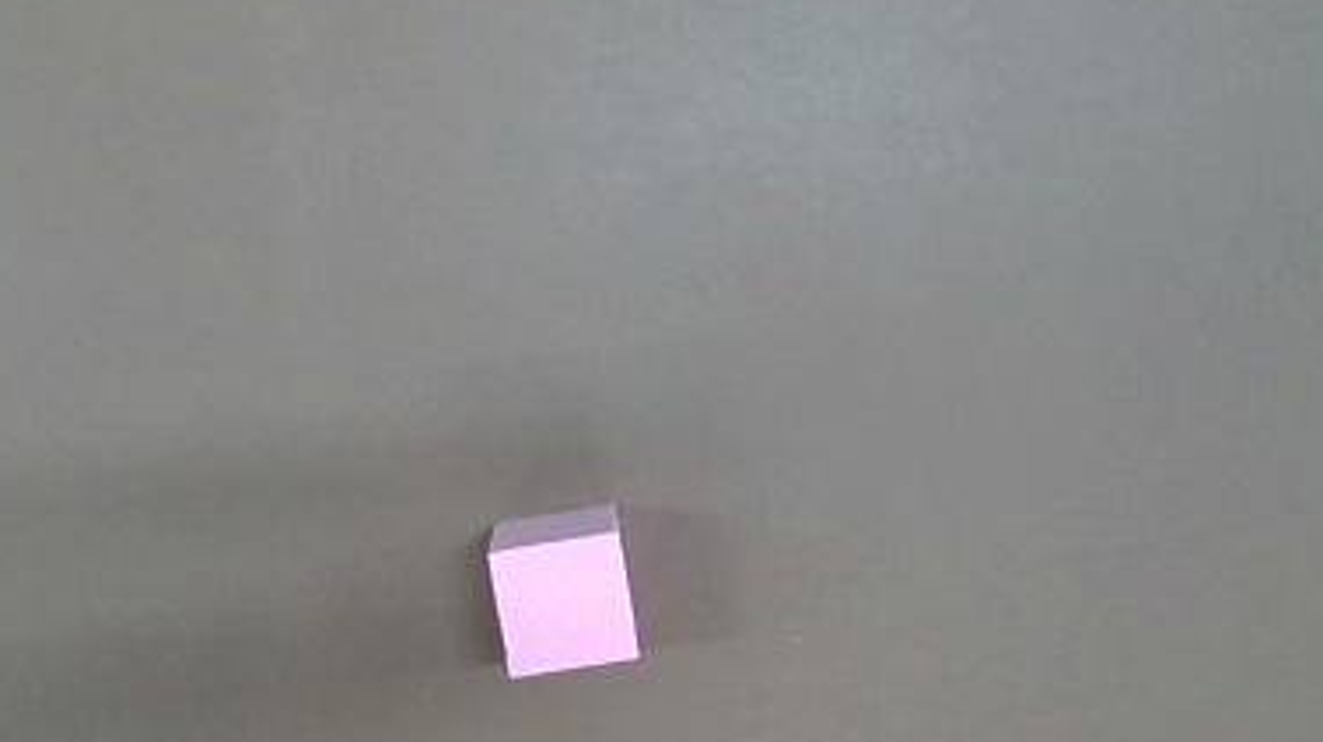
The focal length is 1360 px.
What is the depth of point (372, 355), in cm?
66.0
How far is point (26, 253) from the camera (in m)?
0.656
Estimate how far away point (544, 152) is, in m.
0.645
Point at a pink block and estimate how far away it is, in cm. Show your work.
Position in the image: (558, 561)
Edges: (549, 517), (574, 666)
Apparent size = √((574 - 549)² + (666 - 517)²) = 151 px
True size ≈ 6.9 cm
Distance = focal length × true size / apparent size = 1360 × 6.9 / 151 = 62.1 cm
